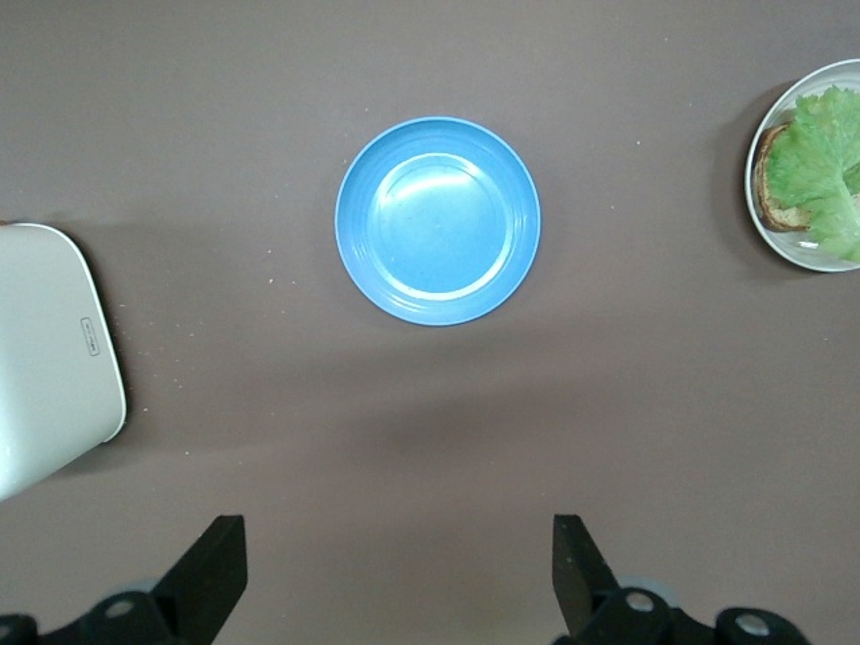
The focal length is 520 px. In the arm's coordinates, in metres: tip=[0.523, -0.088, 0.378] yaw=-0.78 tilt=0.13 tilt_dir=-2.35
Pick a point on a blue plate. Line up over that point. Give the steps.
Blue plate: at (437, 214)
Going straight down, the gripper lands at: (423, 311)
Offset right in the image ≈ 0.017 m
Offset up in the image ≈ 0.095 m
Image right, in the arm's axes = (cos(yaw), sin(yaw)) = (cos(-0.78), sin(-0.78)) = (0.711, -0.703)
Image up, in the arm's axes = (-sin(yaw), cos(yaw)) = (0.703, 0.711)
Move = offset right × image right + offset up × image up = 0.017 × (0.711, -0.703) + 0.095 × (0.703, 0.711) = (0.079, 0.056) m
New position = tip + move = (0.523, -0.088) + (0.079, 0.056) = (0.602, -0.032) m
Distance to move = √(0.079² + 0.056²) = 0.097 m
Lined up to begin with (within 0.02 m)? 0.097 ≥ 0.02, so no
